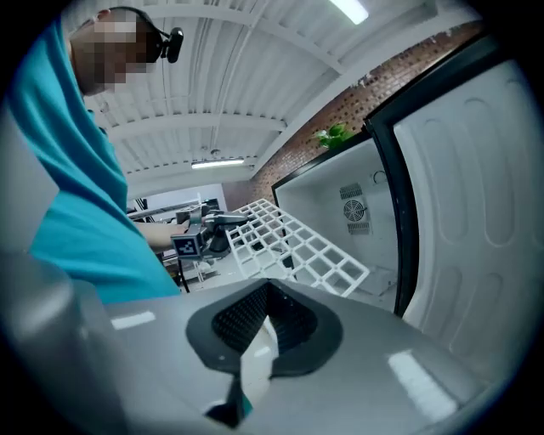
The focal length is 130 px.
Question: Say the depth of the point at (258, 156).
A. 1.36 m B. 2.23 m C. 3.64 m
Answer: C.

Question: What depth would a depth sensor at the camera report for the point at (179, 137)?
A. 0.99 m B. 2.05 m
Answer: B.

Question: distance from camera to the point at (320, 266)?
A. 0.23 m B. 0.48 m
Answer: B.

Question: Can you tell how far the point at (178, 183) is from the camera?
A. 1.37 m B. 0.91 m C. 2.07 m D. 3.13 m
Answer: D.

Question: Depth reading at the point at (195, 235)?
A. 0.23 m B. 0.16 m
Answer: A.

